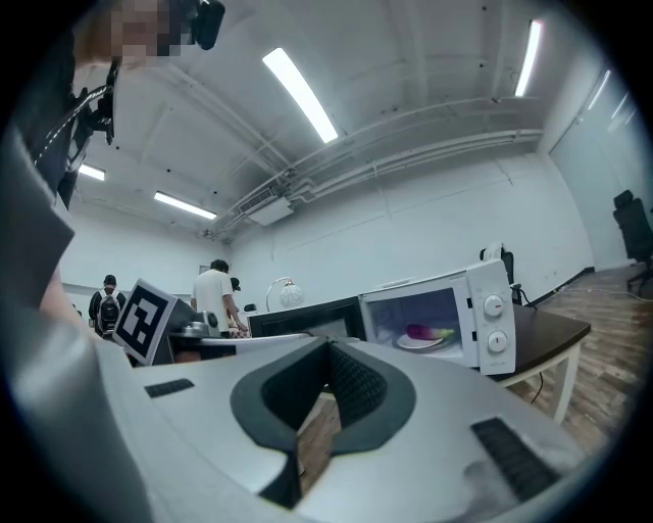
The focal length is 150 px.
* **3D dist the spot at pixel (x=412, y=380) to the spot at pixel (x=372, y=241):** 8.8 ft
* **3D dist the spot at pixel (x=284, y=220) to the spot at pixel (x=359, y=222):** 5.9 ft
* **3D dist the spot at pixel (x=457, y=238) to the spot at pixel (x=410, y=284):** 8.2 ft
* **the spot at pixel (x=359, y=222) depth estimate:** 9.0 ft
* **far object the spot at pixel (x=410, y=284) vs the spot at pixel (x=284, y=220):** The spot at pixel (x=284, y=220)
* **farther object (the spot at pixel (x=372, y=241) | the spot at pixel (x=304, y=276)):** The spot at pixel (x=304, y=276)
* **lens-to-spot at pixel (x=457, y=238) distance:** 6.6 ft
